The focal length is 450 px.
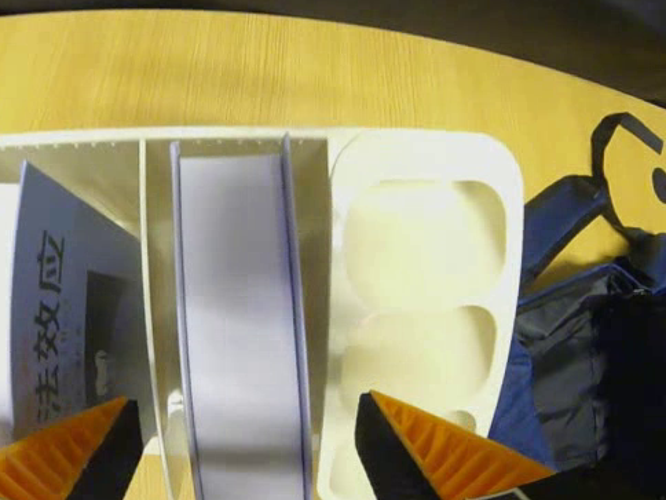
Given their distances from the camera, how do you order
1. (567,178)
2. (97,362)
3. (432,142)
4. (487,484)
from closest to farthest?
(487,484) < (97,362) < (432,142) < (567,178)

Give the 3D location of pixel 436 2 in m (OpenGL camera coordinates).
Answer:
(0.112, 0.260, -0.347)

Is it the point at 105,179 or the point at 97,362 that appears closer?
the point at 97,362

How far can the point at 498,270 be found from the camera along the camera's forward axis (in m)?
0.206

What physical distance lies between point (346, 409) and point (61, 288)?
0.140m

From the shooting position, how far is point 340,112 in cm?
38.2

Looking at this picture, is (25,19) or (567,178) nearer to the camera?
(25,19)

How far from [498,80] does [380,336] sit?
1.291ft

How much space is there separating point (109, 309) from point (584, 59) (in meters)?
0.552

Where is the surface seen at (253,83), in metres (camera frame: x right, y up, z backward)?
(-0.067, 0.170, -0.364)

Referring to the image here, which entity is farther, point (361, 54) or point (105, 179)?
point (361, 54)

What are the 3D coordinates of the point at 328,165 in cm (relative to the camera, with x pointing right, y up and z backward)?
(-0.1, 4.0, -18.1)

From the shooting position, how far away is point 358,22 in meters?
0.395

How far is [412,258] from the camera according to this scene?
0.649ft

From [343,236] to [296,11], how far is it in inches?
12.76

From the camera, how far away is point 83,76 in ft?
1.053

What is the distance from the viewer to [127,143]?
15.9 centimetres

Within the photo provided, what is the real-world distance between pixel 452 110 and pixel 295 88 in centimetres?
16.3

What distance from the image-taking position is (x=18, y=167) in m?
0.156

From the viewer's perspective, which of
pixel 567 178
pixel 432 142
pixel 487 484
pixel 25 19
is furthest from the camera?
pixel 567 178

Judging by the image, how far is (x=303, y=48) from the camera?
382mm

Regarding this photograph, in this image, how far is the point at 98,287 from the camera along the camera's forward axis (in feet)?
0.534
